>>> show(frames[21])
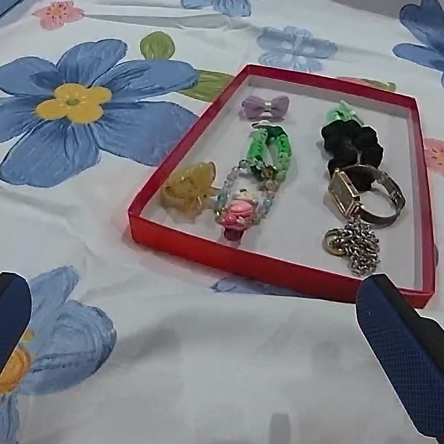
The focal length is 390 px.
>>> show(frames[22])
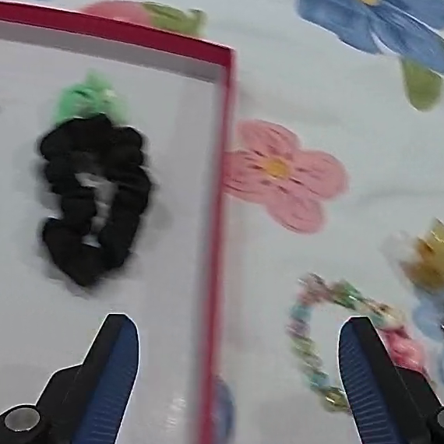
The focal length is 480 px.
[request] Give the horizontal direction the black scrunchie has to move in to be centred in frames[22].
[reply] Right.
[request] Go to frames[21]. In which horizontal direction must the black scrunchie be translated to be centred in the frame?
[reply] Left.
